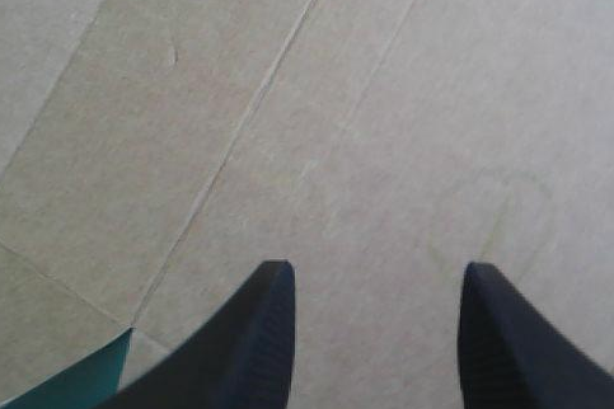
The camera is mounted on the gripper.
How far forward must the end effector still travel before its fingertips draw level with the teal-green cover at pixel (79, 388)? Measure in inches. 4.4
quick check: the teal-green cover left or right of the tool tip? left
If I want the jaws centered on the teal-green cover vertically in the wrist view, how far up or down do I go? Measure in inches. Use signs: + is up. -4.7
